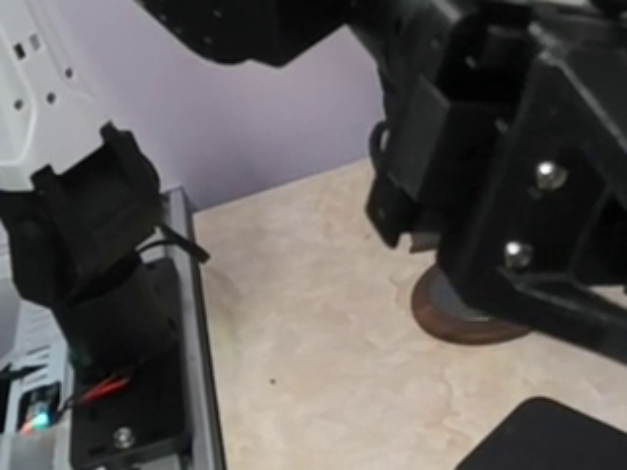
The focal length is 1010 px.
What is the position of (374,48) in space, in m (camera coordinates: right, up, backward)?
(0.018, 0.056, -0.301)

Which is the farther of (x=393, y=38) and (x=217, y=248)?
(x=217, y=248)

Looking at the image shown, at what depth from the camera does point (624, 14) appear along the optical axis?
0.762 ft

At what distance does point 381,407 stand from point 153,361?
0.151 m

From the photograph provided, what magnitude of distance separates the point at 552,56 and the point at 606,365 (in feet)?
1.116

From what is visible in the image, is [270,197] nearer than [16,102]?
No

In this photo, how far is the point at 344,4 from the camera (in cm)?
32.0

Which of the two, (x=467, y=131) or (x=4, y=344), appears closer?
(x=467, y=131)

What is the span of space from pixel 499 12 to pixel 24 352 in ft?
1.723

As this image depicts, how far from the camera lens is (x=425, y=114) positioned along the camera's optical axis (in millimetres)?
225

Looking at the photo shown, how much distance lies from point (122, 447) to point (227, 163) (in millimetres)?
330

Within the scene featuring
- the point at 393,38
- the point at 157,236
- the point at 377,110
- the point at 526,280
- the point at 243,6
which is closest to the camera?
the point at 526,280

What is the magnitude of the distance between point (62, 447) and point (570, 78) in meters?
0.445

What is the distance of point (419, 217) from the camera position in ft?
0.786

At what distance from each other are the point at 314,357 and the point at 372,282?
0.073m

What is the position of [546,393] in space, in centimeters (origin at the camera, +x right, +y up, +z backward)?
(11.9, -8.1, -50.5)

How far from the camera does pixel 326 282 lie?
0.645 m

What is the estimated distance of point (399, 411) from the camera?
524 mm

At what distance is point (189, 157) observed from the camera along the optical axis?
812 mm

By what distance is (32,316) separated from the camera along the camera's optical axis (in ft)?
2.318

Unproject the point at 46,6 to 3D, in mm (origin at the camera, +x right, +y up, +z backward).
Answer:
(-197, 170, -734)

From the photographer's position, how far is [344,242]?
68.1 centimetres

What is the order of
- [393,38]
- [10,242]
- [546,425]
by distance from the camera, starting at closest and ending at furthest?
[393,38] < [546,425] < [10,242]
